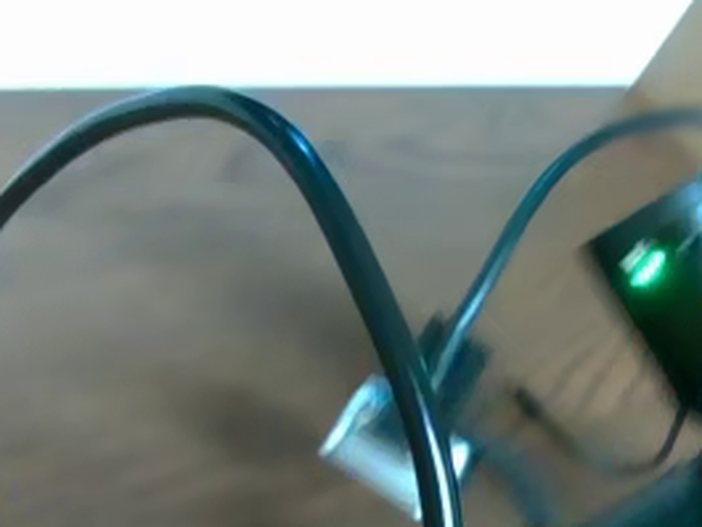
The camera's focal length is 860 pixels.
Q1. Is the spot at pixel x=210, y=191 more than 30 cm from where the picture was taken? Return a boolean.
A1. true

